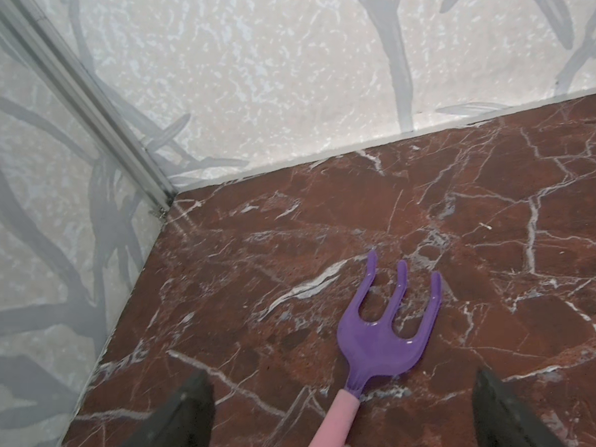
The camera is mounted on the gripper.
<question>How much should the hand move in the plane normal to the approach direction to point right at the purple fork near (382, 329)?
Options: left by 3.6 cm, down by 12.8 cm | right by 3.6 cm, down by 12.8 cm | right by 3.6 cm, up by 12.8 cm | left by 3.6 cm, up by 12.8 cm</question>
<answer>right by 3.6 cm, down by 12.8 cm</answer>
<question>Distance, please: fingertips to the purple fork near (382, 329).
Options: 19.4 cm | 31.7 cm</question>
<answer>19.4 cm</answer>
